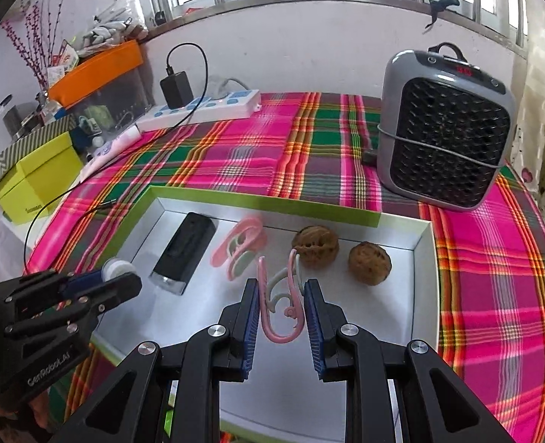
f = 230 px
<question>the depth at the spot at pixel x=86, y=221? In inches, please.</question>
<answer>9.6 in</answer>
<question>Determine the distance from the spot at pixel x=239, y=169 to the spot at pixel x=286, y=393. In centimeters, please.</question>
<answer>21.4 cm</answer>
